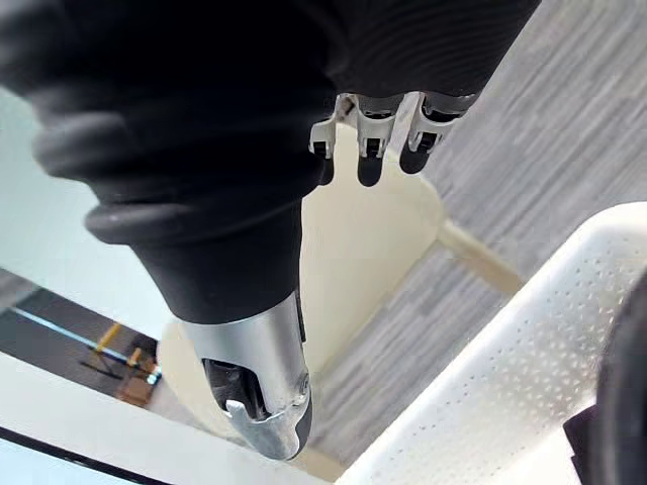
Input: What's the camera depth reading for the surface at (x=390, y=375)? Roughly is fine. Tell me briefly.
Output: 113cm.
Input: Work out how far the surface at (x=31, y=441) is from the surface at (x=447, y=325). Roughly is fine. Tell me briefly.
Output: It comes to 104cm.
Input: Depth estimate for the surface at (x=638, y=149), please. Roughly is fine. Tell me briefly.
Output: It's about 81cm away.
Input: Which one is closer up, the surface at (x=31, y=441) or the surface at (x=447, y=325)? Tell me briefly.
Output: Closer: the surface at (x=31, y=441)
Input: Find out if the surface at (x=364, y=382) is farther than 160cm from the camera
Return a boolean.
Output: False
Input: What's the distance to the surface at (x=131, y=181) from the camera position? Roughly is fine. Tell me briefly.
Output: 5cm.
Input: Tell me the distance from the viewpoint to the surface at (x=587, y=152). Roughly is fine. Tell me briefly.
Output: It's 95cm away.
